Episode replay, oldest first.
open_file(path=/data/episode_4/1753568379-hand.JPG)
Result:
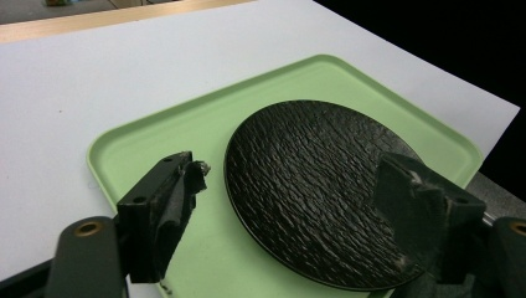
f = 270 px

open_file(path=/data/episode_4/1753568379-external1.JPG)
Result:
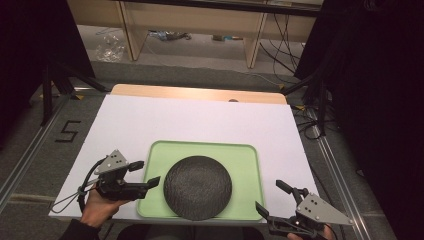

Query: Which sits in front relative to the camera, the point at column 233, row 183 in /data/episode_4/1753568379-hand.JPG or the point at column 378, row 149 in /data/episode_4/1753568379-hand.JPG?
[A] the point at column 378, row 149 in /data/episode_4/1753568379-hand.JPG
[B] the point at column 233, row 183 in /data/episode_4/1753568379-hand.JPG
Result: B
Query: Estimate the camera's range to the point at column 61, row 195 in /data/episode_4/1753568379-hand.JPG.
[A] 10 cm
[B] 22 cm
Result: B
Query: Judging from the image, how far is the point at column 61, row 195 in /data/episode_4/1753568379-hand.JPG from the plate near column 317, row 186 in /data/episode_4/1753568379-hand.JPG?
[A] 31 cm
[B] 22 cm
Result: B
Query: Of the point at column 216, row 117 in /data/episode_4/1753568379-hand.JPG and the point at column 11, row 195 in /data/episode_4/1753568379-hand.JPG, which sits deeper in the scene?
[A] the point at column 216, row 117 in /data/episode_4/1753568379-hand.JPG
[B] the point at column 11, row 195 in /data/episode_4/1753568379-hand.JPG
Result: A
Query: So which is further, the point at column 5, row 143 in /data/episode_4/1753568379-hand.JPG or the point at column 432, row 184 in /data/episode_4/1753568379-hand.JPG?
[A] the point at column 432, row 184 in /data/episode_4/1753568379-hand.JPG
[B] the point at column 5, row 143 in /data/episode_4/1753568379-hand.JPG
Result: B
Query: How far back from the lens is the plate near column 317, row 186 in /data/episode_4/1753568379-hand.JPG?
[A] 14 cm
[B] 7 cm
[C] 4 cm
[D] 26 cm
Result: D
